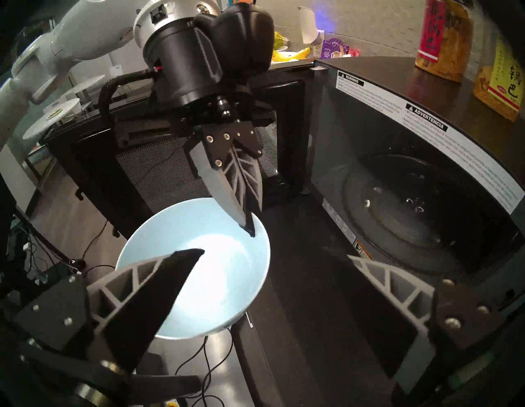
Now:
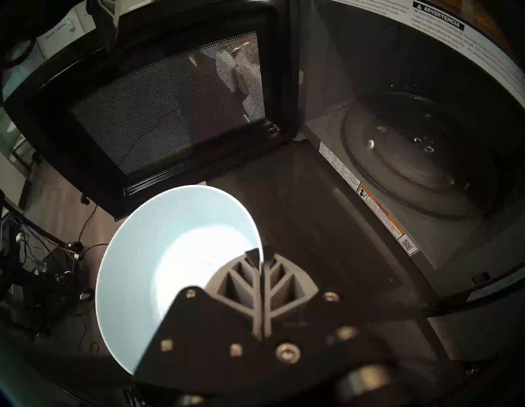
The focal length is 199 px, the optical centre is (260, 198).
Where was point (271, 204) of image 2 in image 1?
[277, 250]
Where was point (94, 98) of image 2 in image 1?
[139, 151]
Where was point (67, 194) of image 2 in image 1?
[76, 210]
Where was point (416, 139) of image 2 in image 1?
[408, 199]
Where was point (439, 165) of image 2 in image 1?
[428, 224]
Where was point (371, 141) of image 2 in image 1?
[367, 201]
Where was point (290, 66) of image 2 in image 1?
[301, 138]
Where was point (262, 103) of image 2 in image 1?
[276, 163]
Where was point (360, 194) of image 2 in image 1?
[356, 248]
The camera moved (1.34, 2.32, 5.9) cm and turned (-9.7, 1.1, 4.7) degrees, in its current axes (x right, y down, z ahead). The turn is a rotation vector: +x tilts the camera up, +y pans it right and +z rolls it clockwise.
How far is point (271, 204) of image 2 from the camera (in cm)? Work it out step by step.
In image 1: (277, 250)
Lens distortion: small
Without the rotation = (277, 250) rotated by (9.7, -1.1, -4.7) degrees = (275, 214)
Shift in y = 214 - 204 = 10 px
Pixels from centre = 214 - 198 = 16 px
Depth = (focal length * move down - pixels from centre * move ahead) / shift = (199 * 2.32 - 16 * 5.9) / 10 = (461.68 - 94.4) / 10 = 367.28 / 10 = 36.7 cm
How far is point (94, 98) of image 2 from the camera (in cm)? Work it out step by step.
In image 1: (139, 151)
Lens distortion: too large to triangulate
Depth ≈ 21.8 cm
